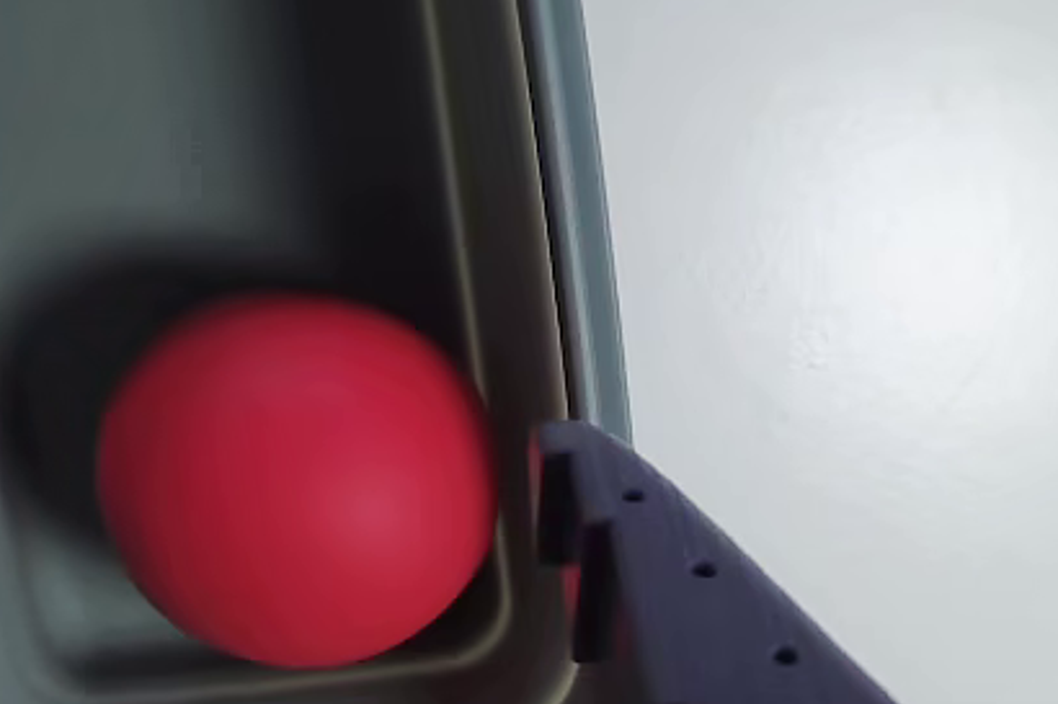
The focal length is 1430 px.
The red ball at (295, 462) is how far from the camera, in centimeters? -> 19.5
Does the red ball at (295, 462) measure less than 2.9 cm from side to side? True or false? -> false
